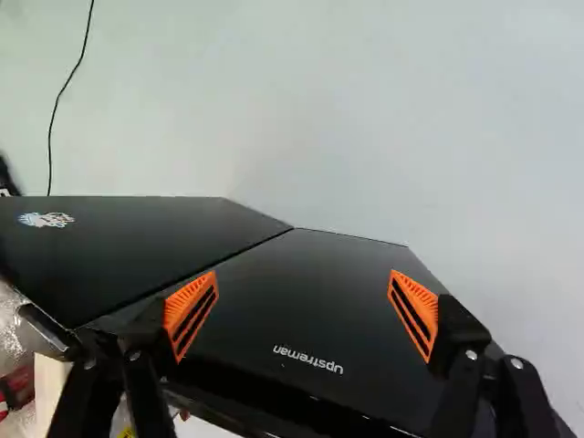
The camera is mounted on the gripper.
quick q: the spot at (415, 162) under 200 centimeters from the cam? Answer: yes
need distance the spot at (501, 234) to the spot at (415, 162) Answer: 39.4 centimeters
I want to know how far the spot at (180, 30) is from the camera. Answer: 100.1 centimeters
